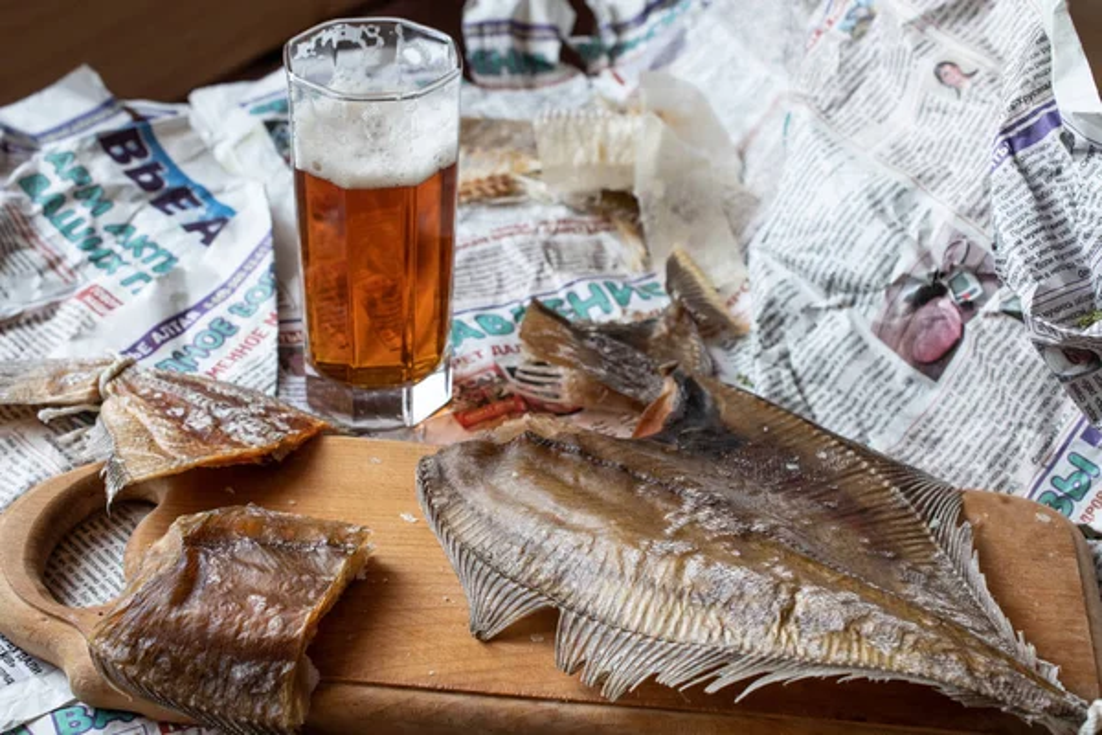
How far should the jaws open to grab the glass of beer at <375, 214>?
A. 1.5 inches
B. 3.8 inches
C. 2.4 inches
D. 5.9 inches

C

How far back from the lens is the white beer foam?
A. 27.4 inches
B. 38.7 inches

A

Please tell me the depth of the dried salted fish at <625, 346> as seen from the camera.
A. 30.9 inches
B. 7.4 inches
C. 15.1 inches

A

